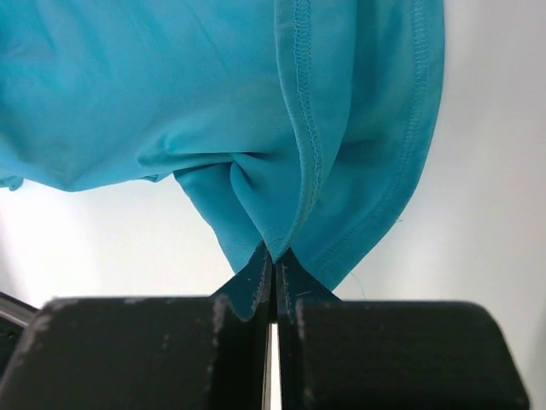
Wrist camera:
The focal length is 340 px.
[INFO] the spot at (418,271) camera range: 25.0 cm.
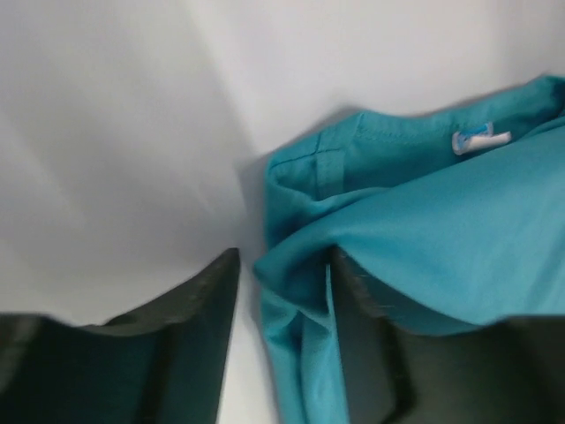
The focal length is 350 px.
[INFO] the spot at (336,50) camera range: 14.9 cm.
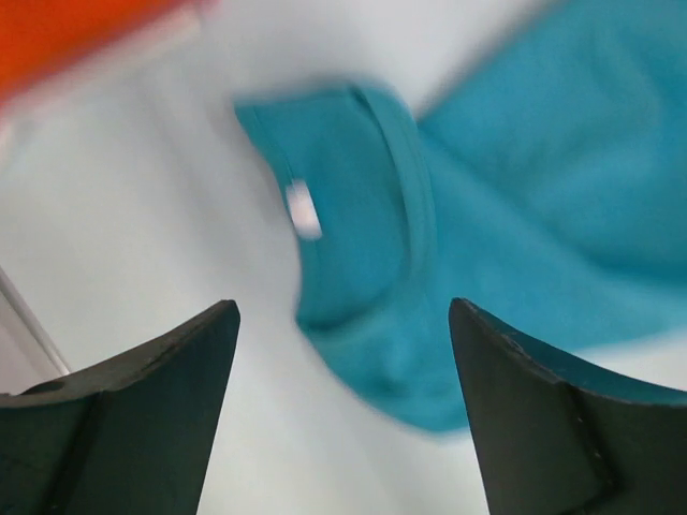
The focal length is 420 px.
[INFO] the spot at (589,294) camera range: 24.4 cm.
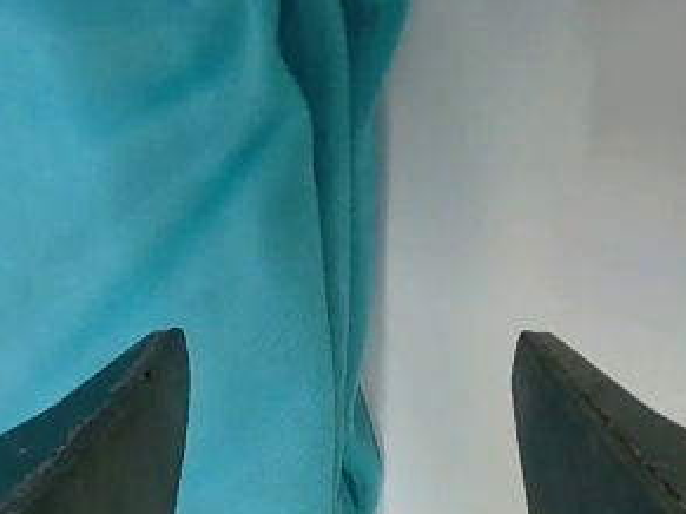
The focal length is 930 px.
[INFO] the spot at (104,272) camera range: 20.7 cm.
